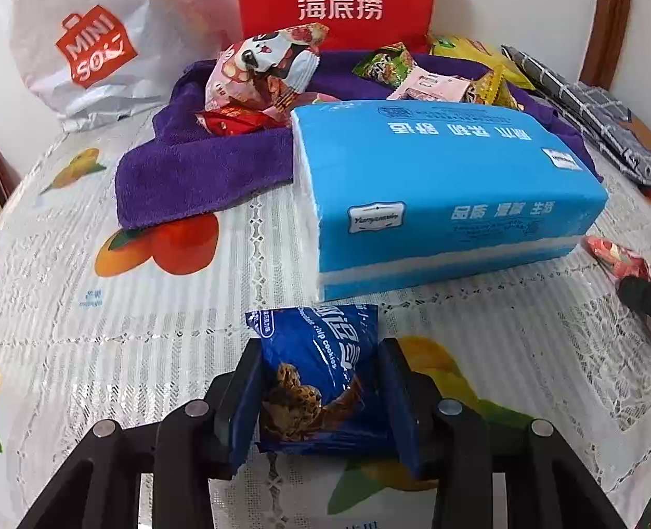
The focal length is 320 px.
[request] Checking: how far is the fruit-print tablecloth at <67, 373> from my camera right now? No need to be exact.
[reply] 11 cm
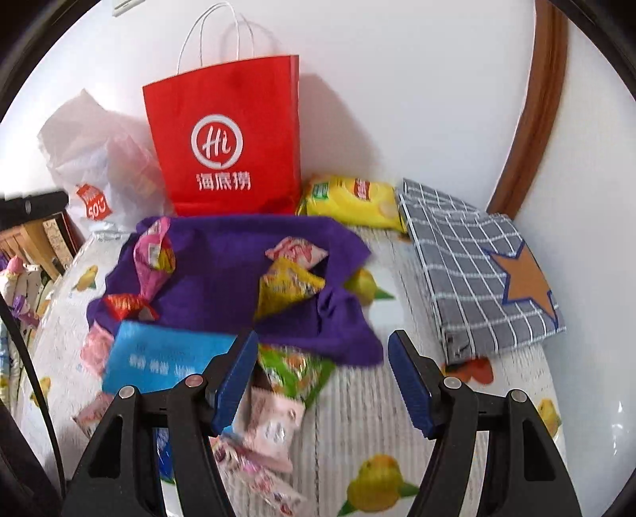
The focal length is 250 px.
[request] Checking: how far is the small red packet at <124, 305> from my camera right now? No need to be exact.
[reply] 23 cm
